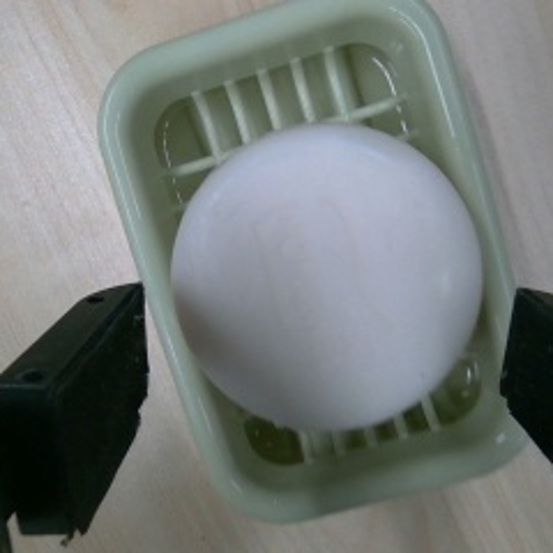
Q1. I'm trying to figure out if the round white soap bar or the pale green slotted soap dish is closer to the camera. Which?
A1. round white soap bar

Q2. Not the length, the width: how wide is the round white soap bar, in mm? Leave out the unit.
A2. 62

Q3. What distance is there between the round white soap bar at pixel 328,279 and the pale green slotted soap dish at pixel 319,61, in mm? Leave out the unit.
A3. 68

